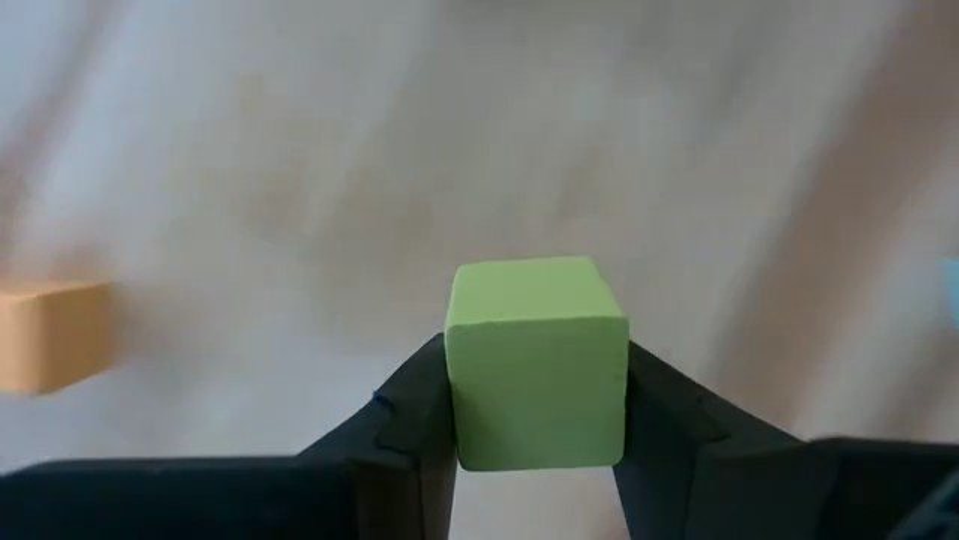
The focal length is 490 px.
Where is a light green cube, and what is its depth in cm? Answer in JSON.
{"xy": [535, 360], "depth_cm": 8.0}
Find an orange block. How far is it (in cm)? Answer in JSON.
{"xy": [54, 333], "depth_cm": 14.1}
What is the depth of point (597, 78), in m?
0.16
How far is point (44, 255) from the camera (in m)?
0.16
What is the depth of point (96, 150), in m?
0.16
